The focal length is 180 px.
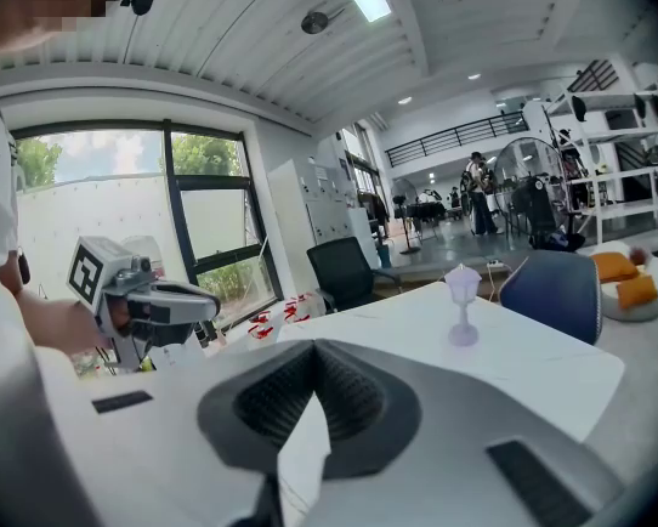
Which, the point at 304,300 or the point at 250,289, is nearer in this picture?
the point at 304,300

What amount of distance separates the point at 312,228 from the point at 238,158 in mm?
1370

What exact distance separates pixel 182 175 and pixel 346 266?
1.772m

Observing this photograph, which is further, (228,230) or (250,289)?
(250,289)

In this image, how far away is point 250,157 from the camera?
1.869m

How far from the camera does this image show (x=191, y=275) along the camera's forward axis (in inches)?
53.87

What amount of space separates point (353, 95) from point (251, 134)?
1.577 m

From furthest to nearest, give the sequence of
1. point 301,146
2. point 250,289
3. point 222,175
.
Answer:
point 301,146 > point 250,289 > point 222,175

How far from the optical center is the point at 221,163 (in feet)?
5.614

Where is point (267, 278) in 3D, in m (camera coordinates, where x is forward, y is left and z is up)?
(2.219, 0.767, -0.198)

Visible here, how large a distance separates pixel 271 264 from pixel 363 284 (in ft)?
3.812

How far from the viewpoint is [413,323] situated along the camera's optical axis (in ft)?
1.747

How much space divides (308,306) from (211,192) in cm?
158.6

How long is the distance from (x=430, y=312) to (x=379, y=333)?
185 millimetres

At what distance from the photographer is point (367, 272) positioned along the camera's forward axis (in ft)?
5.135

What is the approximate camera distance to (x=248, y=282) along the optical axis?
204.2 cm

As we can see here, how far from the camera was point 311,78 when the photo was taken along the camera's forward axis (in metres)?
1.534

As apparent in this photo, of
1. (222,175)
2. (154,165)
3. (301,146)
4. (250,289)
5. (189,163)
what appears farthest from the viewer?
(301,146)

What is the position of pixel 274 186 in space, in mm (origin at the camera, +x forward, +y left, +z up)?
(1800, 575, 827)

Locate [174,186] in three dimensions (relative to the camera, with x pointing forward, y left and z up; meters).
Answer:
(1.230, 1.389, 0.676)

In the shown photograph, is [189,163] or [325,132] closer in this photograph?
[189,163]

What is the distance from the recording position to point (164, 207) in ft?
4.024

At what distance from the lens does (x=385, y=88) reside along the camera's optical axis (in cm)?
175.5
